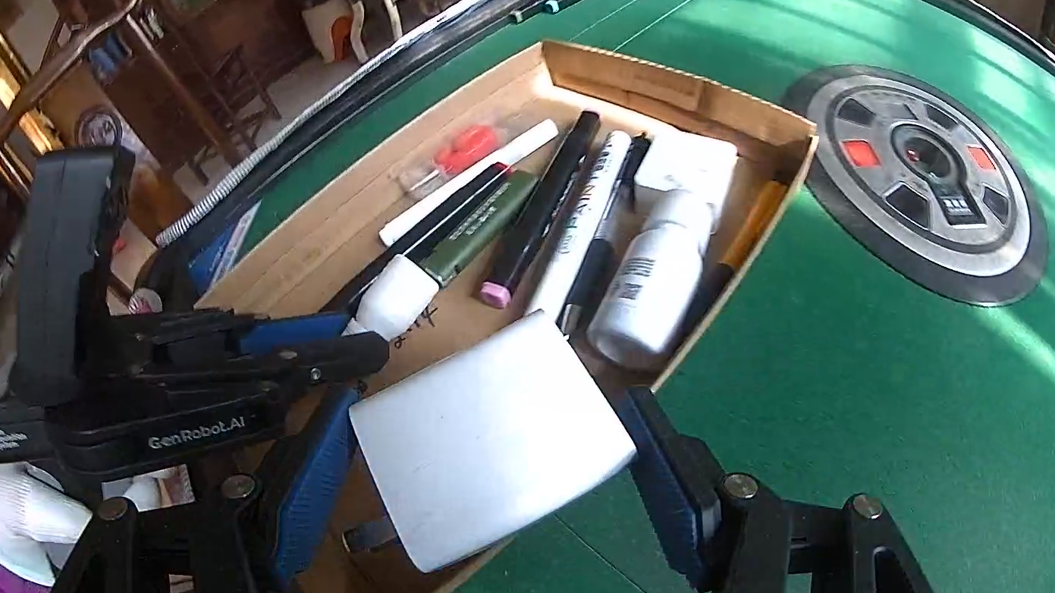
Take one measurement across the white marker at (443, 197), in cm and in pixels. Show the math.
True size ≈ 12.7 cm
Edges: (379, 239), (555, 124)
Apparent size = sqrt((555 - 379)^2 + (239 - 124)^2) = 210 px
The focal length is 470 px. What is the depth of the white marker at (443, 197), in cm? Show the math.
Depth = focal length * true size / apparent size = 470 * 12.7 / 210 = 28.4 cm
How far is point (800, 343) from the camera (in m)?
0.17
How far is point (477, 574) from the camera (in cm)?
15.2
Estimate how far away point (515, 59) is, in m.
0.30
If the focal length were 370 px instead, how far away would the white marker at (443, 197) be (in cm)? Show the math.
Depth = focal length * true size / apparent size = 370 * 12.7 / 210 = 22.4 cm
